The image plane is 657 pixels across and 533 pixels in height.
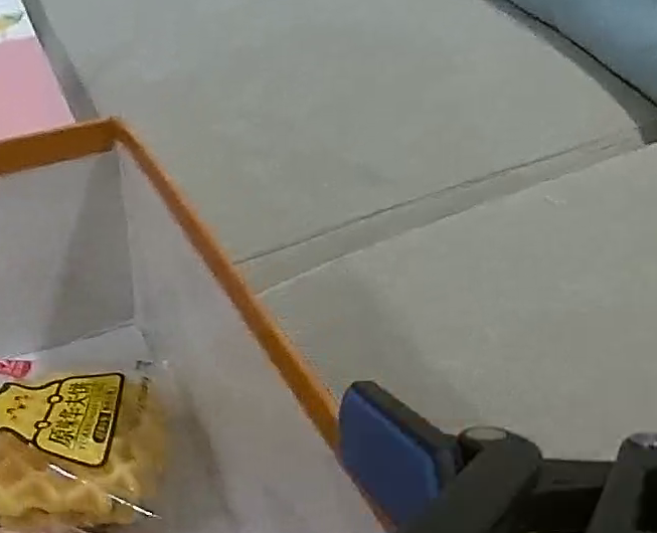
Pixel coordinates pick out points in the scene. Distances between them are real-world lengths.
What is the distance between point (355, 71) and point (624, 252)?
0.930 feet

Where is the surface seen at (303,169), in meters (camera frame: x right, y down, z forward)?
(-0.016, -0.062, 0.488)

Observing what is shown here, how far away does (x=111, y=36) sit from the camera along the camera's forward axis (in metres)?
0.68

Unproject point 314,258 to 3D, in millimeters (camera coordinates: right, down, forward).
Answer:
(-8, -4, 417)

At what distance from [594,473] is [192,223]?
0.568 feet

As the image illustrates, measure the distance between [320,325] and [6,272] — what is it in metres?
0.15

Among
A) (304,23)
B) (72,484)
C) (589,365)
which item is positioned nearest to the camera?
(72,484)

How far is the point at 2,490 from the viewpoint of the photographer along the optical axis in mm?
242

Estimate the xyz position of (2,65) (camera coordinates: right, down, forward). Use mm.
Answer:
(-287, -180, 613)

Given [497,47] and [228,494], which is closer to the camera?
[228,494]

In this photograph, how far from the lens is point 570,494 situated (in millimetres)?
92

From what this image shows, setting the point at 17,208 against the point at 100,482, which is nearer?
the point at 100,482

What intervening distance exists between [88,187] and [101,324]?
0.07m

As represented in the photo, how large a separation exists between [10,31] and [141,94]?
0.23 metres

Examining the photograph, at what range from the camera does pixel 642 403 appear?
324 millimetres

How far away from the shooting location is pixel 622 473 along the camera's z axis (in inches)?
3.45

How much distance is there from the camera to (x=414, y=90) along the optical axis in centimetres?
57.2

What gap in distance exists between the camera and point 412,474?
10.8 centimetres

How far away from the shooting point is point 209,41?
25.64 inches

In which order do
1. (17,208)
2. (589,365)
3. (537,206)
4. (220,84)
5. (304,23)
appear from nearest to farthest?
1. (17,208)
2. (589,365)
3. (537,206)
4. (220,84)
5. (304,23)

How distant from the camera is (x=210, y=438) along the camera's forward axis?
0.915 ft

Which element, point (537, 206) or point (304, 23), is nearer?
point (537, 206)

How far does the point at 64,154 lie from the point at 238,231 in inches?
6.25
